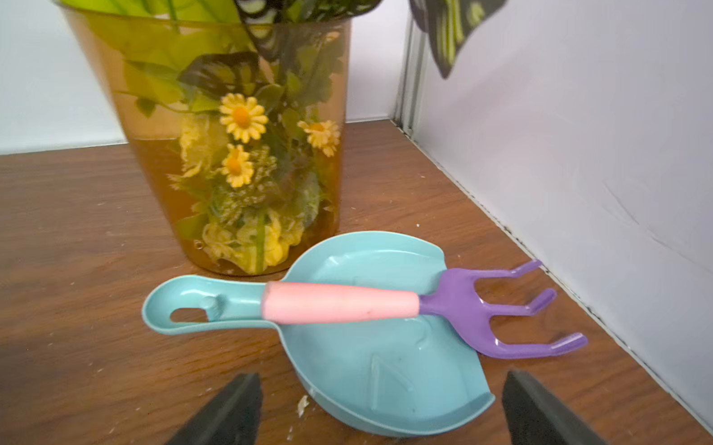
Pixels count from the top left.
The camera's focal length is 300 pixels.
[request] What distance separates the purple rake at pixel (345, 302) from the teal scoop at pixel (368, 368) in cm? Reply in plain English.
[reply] Best guess: 4.1 cm.
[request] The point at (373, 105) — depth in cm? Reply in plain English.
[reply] 52.9 cm.
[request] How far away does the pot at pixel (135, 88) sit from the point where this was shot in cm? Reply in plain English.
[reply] Close to 17.2 cm.
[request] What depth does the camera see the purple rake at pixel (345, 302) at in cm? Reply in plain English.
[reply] Depth: 20.4 cm.
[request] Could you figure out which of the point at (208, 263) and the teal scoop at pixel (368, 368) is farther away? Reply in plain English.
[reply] Probably the point at (208, 263).
